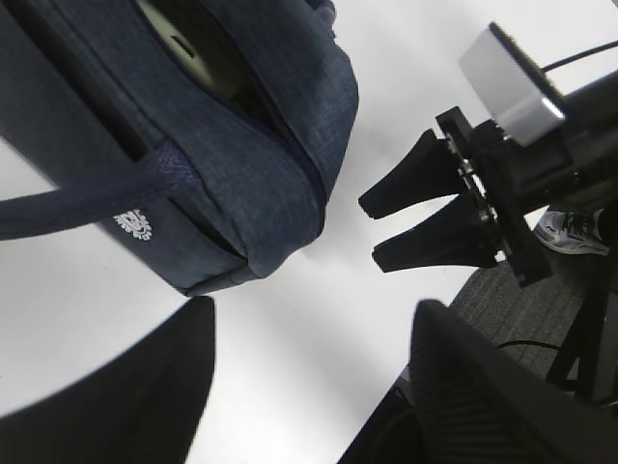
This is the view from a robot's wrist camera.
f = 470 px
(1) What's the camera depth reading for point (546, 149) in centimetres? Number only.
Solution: 23.3
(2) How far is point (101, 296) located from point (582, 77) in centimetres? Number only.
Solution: 56.5
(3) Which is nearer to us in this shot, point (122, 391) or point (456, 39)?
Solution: point (122, 391)
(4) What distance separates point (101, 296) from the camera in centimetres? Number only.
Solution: 36.0
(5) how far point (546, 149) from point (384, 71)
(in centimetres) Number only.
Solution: 27.8
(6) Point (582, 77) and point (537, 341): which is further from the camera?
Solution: point (537, 341)
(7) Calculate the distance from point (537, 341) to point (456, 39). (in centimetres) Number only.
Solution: 113.0
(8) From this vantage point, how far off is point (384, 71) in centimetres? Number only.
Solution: 48.3
